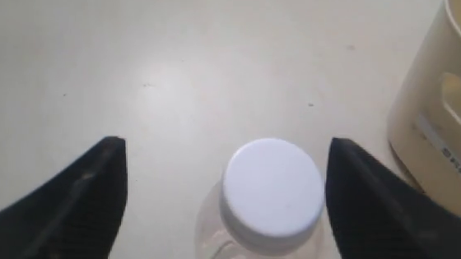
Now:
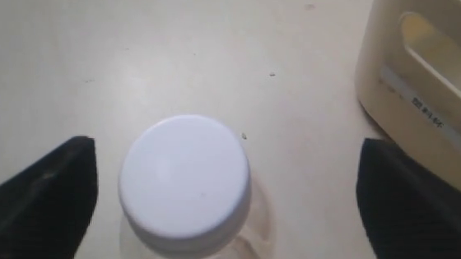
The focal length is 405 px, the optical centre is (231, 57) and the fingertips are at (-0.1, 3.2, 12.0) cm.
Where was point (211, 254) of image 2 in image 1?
[274, 256]
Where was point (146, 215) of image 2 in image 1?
[244, 212]
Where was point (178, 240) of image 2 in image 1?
[265, 237]
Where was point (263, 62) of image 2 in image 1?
[303, 93]
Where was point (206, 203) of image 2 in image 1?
[288, 213]
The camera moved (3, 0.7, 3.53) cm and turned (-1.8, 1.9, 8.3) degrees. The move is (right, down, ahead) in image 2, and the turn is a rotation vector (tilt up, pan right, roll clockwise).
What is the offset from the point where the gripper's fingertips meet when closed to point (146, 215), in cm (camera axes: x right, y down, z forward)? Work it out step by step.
Match in image 1: (244, 212)
Lens distortion: small
Corrected for the turn = (244, 212) rotated by (1.8, -1.9, -8.3) degrees = (252, 195)
Parallax in x = 252 - 146 = 106 px
Pixels from centre = 252 - 231 = 21 px
Depth = (focal length * move right - pixels from centre * move ahead) / parallax = (405 * 3 - 21 * 3.53) / 106 = (1215 - 74.13) / 106 = 1140.87 / 106 = 10.8 cm
Right of the camera = (x - centre x) * depth / focal length = (146 - 231) * 10.8 / 405 = -2.3 cm
Down from the camera = (y - centre y) * depth / focal length = (215 - 57) * 10.8 / 405 = 4.2 cm
Offset = (right, down, depth) - fingertips = (-2.3, 4.2, 10.8) - (-0.1, 3.2, 12.0) = (-2.2, 1.0, -1.2) cm
Would closing now pinch that exact spot? maybe
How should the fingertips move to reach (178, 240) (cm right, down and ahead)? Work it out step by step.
Match in image 1: (265, 237)
Lens distortion: small
Corrected for the turn = (265, 237) rotated by (1.8, -1.9, -8.3) degrees = (275, 216)
Parallax in x = 275 - 178 = 97 px
Pixels from centre = 275 - 231 = 44 px
Depth = (focal length * move right - pixels from centre * move ahead) / parallax = (405 * 3 - 44 * 3.53) / 97 = (1215 - 155.32) / 97 = 1059.68 / 97 = 10.9 cm
Right of the camera = (x - centre x) * depth / focal length = (178 - 231) * 10.9 / 405 = -1.4 cm
Down from the camera = (y - centre y) * depth / focal length = (240 - 57) * 10.9 / 405 = 4.9 cm
Offset = (right, down, depth) - fingertips = (-1.4, 4.9, 10.9) - (-0.1, 3.2, 12.0) = (-1.3, 1.7, -1.1) cm
Would closing now pinch that exact spot? maybe
